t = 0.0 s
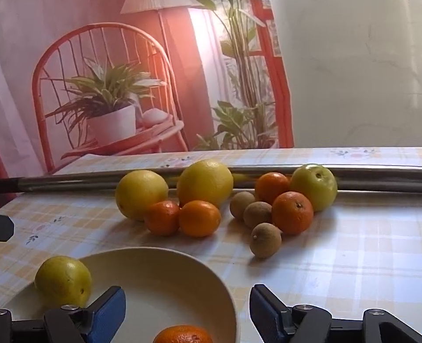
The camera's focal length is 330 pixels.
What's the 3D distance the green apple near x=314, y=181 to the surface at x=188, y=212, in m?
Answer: About 0.121 meters.
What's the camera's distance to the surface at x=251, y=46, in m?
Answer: Its depth is about 1.106 meters.
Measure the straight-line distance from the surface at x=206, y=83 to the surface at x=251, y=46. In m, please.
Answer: ~0.245 meters
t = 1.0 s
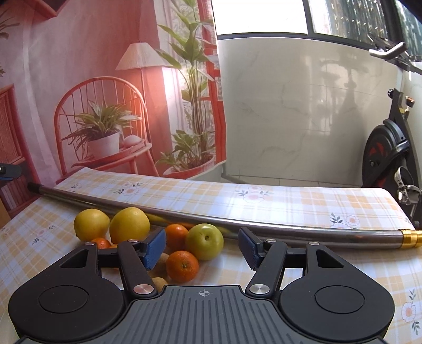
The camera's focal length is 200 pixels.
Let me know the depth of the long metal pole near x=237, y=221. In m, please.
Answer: Around 0.260 meters.
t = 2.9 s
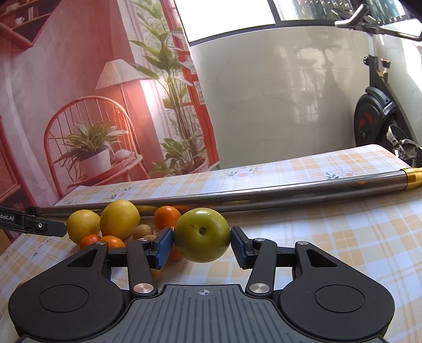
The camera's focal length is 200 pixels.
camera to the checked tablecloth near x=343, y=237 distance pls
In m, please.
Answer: About 0.158 meters.
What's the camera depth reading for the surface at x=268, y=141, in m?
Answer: Estimated at 1.258 meters.
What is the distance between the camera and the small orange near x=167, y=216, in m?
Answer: Maybe 0.242 meters.
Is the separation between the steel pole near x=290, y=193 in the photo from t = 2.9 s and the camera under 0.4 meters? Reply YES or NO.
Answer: YES
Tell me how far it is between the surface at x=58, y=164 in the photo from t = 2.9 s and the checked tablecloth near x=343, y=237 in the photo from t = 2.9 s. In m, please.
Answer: It's about 0.861 meters.
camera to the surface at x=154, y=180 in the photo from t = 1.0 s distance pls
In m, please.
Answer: Estimated at 0.467 meters.
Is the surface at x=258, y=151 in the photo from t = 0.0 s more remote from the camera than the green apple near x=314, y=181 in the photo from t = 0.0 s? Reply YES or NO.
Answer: YES
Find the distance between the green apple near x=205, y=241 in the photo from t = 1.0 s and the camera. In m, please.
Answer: The depth is 0.224 meters.
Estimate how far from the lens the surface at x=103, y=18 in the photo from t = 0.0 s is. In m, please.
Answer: 0.785 meters or so.
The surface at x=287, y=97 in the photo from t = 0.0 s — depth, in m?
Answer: I'd say 1.252 meters.
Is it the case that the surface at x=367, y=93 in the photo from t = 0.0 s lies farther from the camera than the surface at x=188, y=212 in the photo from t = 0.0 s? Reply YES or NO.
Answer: YES
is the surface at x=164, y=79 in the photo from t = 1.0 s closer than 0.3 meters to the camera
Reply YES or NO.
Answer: NO
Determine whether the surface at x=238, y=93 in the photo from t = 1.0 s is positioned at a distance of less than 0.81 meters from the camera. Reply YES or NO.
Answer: NO
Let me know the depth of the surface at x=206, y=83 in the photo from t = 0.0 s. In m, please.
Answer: The surface at x=206, y=83 in the photo from t = 0.0 s sits about 1.025 meters away.
